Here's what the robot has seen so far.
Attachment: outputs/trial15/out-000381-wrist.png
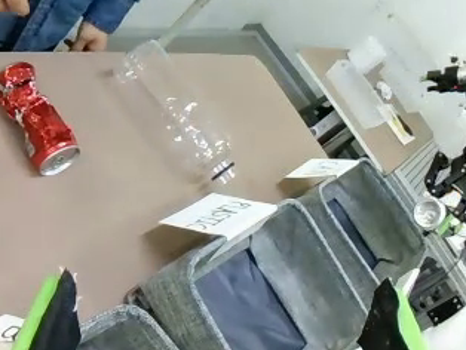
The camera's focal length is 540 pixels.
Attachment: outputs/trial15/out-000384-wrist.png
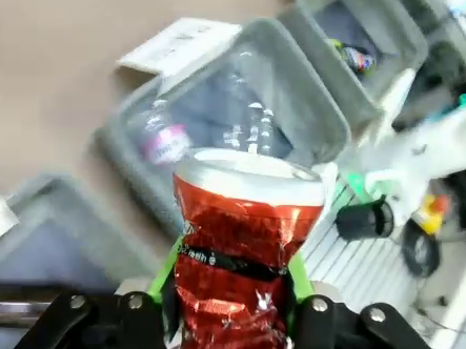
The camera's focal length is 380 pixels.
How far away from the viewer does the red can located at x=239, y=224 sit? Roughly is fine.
approx. 0.1 metres

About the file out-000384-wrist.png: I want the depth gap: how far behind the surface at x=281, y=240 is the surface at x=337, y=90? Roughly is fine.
approx. 0.5 metres

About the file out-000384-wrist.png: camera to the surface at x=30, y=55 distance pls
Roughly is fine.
approx. 0.4 metres

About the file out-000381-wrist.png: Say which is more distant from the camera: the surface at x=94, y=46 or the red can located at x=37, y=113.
the surface at x=94, y=46

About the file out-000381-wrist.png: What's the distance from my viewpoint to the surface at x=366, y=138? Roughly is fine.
approx. 2.0 metres

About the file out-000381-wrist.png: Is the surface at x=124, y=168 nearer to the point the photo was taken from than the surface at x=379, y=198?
yes

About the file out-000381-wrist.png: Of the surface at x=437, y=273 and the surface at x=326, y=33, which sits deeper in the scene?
the surface at x=326, y=33

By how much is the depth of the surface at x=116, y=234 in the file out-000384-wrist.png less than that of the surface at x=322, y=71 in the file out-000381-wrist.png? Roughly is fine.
1.8 metres

